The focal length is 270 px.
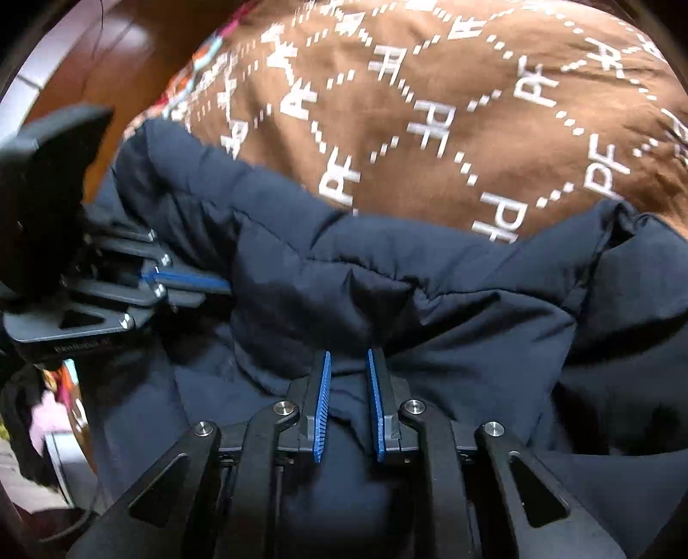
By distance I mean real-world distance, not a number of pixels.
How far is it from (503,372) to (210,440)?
110mm

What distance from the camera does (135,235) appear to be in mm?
119

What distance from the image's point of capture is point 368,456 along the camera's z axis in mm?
90

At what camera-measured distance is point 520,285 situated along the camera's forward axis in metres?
0.094

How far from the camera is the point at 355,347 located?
0.112m

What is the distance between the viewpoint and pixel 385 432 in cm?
7.4

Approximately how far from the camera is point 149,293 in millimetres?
106

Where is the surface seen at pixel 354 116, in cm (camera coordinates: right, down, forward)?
(0.6, -11.2, 14.4)

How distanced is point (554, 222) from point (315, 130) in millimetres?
158

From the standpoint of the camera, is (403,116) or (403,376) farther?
(403,116)

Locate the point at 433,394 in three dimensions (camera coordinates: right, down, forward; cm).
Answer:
(3.6, 4.3, 9.9)

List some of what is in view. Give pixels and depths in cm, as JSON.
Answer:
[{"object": "brown bedspread", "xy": [473, 108], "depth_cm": 12.0}, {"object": "jacket", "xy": [387, 293], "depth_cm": 10.5}]

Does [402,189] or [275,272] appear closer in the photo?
[275,272]

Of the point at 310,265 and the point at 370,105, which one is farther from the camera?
the point at 370,105

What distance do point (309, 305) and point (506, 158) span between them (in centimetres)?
13.5

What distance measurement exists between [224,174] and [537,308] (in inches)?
6.56

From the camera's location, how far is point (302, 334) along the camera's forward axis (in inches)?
4.50

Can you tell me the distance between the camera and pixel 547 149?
0.102 m
